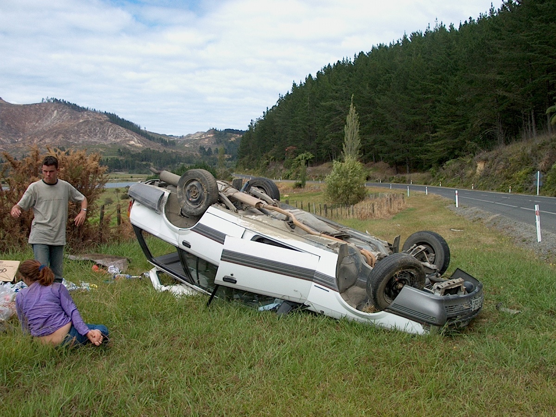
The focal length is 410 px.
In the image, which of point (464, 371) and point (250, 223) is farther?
point (250, 223)

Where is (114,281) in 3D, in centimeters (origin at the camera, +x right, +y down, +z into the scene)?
(-252, 113, 633)

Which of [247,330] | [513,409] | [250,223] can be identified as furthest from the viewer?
[250,223]

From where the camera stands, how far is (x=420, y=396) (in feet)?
10.8

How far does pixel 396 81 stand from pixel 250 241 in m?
53.0

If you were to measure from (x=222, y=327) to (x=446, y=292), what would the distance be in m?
2.56

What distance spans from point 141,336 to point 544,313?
4.64 m

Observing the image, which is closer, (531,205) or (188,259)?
(188,259)

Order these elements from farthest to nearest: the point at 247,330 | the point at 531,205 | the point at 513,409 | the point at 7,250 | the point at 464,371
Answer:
the point at 531,205, the point at 7,250, the point at 247,330, the point at 464,371, the point at 513,409

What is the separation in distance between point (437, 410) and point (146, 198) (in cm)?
474

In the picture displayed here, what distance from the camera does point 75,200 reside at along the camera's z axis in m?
5.83

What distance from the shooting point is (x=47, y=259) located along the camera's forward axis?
5457 millimetres

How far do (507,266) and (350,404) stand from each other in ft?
16.1

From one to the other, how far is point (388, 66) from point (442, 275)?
58.5m

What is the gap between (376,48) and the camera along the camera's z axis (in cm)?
7819

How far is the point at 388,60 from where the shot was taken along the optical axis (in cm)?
6231

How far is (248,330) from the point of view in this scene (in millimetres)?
4410

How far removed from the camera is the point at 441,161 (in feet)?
155

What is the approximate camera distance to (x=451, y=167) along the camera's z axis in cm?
4159

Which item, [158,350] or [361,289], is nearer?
[158,350]

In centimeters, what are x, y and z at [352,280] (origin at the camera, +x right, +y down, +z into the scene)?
(91, 88, 505)

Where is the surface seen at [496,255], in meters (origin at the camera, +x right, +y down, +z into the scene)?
(4.42, 0.94, 8.29)

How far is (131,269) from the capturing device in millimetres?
7570
